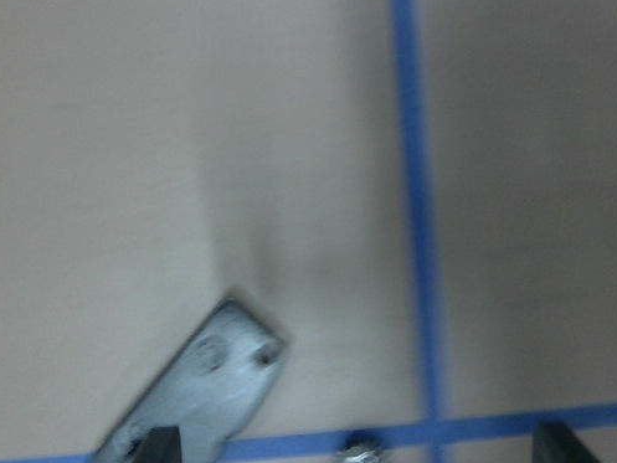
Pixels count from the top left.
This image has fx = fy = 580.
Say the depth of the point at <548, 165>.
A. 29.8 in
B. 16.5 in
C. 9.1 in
C. 9.1 in
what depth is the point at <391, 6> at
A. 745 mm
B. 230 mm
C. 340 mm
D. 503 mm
B. 230 mm
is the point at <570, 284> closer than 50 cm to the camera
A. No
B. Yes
B. Yes
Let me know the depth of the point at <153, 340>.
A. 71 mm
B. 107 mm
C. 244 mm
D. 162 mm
C. 244 mm
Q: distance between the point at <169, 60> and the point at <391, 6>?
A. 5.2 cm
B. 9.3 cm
B. 9.3 cm
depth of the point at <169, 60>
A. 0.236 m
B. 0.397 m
A. 0.236 m
